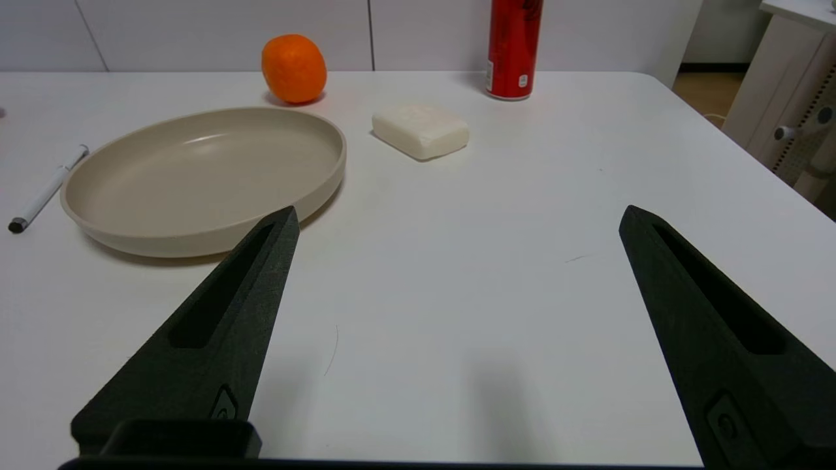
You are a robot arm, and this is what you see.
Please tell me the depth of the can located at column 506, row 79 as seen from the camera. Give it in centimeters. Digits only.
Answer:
50.2
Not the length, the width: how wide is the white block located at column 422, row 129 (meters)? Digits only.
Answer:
0.097
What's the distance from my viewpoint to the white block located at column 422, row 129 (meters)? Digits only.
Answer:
0.397
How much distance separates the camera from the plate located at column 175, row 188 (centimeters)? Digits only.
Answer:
35.5
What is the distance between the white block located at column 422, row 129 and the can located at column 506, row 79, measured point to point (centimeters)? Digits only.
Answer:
16.9
